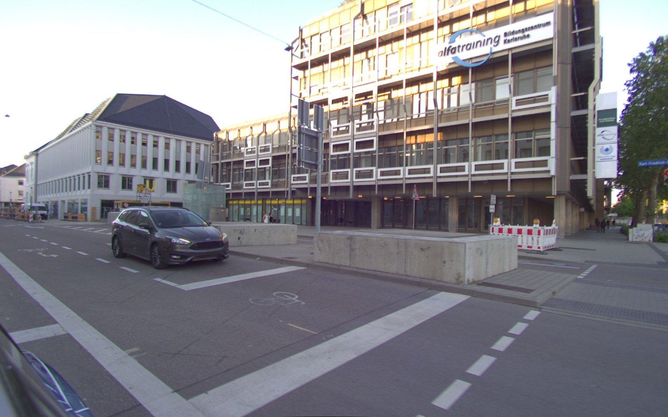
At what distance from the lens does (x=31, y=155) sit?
72.3 m

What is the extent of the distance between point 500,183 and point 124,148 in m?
48.7

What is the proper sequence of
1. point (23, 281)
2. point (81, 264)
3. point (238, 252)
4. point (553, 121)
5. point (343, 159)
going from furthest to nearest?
point (343, 159) → point (553, 121) → point (238, 252) → point (81, 264) → point (23, 281)

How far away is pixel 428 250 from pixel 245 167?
128 ft

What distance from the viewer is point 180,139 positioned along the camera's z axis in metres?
55.3

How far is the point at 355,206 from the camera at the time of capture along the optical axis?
3949cm

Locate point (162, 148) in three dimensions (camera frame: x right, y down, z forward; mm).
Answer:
(-25546, -8761, 53252)

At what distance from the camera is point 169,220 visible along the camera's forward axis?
36.0ft

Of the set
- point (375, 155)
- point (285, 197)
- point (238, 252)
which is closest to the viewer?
point (238, 252)

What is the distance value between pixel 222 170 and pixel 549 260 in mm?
42727

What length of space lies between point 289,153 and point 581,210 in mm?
35764

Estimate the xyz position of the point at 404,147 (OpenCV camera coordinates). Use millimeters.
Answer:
(6363, -4921, 29402)

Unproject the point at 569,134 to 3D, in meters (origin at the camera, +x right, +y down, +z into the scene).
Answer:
(15.38, -4.53, 22.16)

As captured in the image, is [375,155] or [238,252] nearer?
[238,252]

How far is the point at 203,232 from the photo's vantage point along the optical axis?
854 centimetres

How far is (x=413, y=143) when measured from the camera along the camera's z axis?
92.4 feet

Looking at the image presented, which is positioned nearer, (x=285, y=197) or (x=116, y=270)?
(x=116, y=270)

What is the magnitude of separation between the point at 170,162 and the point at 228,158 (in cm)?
1325

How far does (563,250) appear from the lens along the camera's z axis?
1581 cm

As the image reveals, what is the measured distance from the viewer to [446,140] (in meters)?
26.7

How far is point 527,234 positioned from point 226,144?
40688 mm

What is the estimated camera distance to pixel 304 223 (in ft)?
129

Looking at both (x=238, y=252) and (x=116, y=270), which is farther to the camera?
(x=238, y=252)
